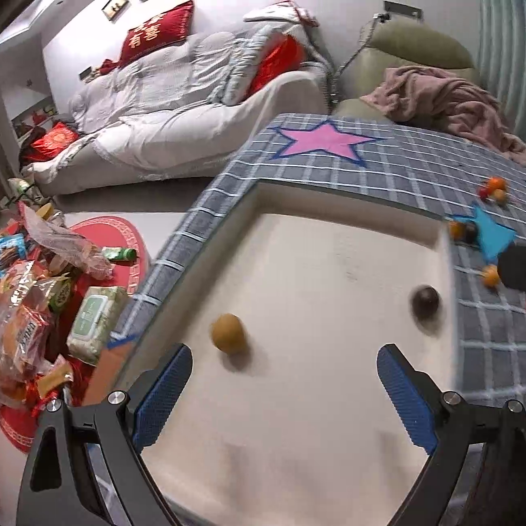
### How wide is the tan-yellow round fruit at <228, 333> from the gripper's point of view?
The true width of the tan-yellow round fruit at <228, 333> is 2.3 centimeters.

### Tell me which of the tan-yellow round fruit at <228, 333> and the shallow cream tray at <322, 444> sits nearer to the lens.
In this photo, of the tan-yellow round fruit at <228, 333> and the shallow cream tray at <322, 444>, the one closer to the camera is the shallow cream tray.

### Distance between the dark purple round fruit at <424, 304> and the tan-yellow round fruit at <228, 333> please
The distance separating the dark purple round fruit at <424, 304> and the tan-yellow round fruit at <228, 333> is roughly 14.6 centimeters.

